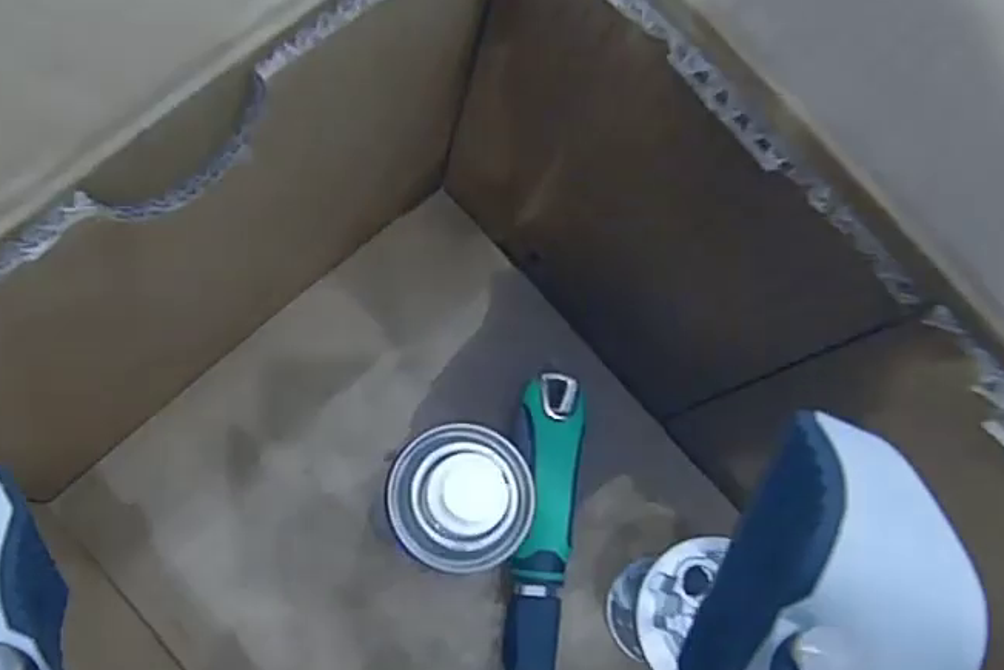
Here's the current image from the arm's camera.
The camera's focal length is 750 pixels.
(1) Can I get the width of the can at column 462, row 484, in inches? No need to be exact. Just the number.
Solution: 2
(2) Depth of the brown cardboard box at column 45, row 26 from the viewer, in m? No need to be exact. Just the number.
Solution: 0.15
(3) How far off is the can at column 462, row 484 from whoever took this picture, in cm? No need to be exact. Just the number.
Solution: 29
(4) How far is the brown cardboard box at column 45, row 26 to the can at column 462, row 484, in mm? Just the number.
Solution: 201
